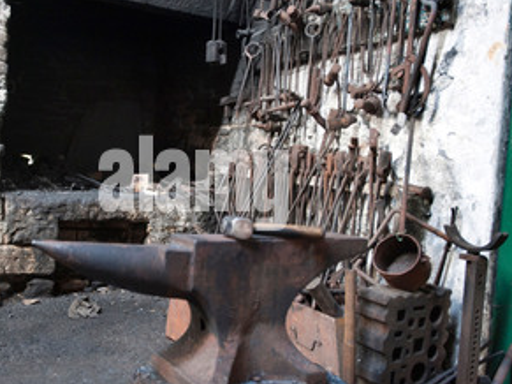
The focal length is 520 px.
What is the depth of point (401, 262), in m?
2.627
